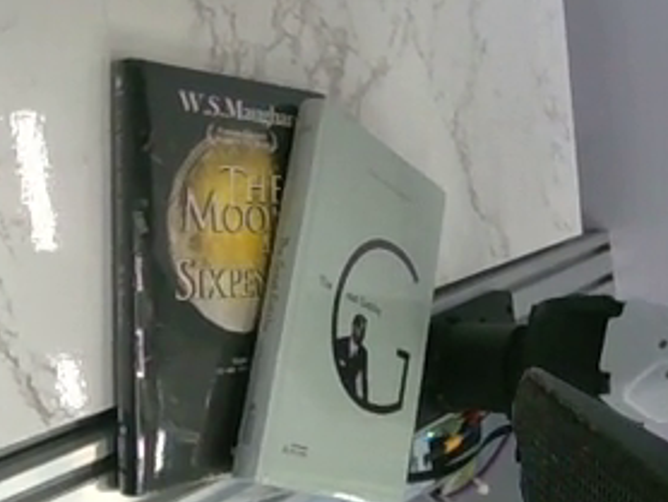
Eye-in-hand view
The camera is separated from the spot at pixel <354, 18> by 62 centimetres.
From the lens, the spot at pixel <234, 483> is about 53 centimetres away.
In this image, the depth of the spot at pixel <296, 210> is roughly 52 centimetres.
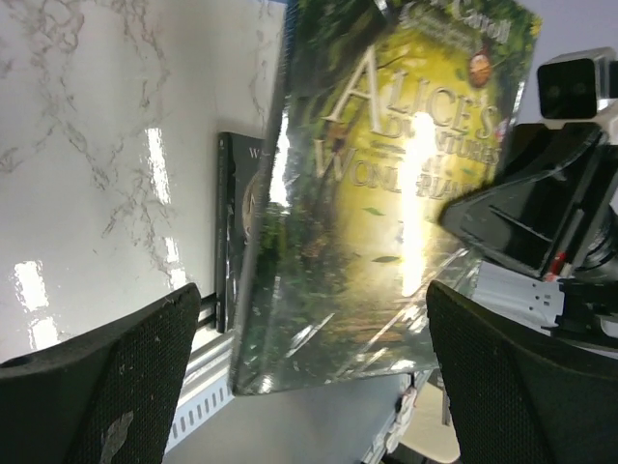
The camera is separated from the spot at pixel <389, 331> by 21 centimetres.
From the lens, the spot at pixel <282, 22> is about 47 centimetres away.
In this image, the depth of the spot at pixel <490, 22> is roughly 19 centimetres.
